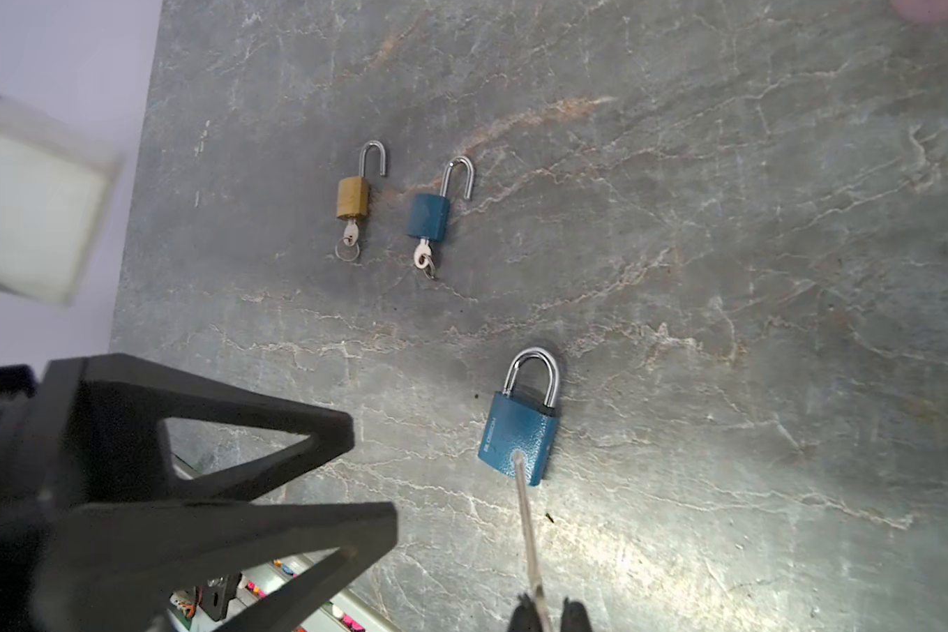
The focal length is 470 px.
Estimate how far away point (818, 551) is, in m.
0.179
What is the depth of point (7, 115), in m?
0.080
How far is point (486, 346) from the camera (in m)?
0.265
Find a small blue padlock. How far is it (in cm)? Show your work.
Position in the image: (520, 423)
Edge pixels: (492, 404), (558, 423)
Size in pixels = √((558 − 492)² + (423 − 404)²) = 69 px
Real size ≈ 3.6 cm
Distance = focal length × real size / size in pixels = 470 × 3.6 / 69 = 24.5 cm
